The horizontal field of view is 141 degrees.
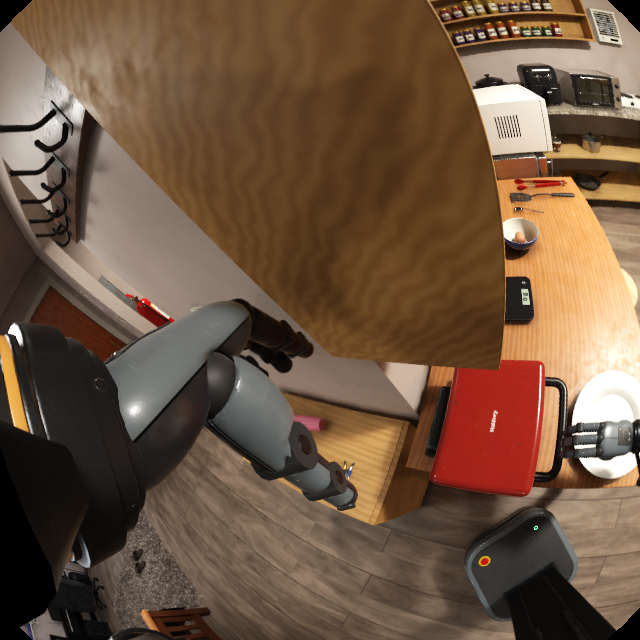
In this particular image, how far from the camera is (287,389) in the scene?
1.02 meters

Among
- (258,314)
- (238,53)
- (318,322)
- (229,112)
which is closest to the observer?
(238,53)

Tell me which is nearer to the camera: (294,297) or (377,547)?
(294,297)

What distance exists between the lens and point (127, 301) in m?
1.84

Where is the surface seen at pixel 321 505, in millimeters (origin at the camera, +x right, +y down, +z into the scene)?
(9, 1105, 1272)

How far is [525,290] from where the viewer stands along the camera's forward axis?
0.62 meters

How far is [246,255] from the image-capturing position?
196 mm

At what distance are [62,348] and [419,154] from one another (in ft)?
0.43

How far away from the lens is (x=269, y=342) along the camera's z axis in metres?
0.16

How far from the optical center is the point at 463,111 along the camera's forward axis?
61 millimetres

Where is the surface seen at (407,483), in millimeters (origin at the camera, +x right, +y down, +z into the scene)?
(308, 576, 753)

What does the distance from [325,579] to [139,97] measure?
1823 millimetres

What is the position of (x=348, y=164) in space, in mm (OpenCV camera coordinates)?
(13, -70, 102)

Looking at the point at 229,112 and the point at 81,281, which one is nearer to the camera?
the point at 229,112

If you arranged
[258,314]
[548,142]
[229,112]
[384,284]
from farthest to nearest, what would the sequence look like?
1. [548,142]
2. [384,284]
3. [258,314]
4. [229,112]

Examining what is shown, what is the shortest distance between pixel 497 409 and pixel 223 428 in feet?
1.82

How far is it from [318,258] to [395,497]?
82.0cm

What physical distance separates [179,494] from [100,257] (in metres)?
2.41

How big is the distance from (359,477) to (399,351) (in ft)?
2.01

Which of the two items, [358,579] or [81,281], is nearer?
[358,579]

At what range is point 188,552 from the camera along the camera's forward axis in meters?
1.40

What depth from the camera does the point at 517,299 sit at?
0.62 m

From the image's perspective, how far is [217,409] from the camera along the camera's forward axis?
7.8 centimetres
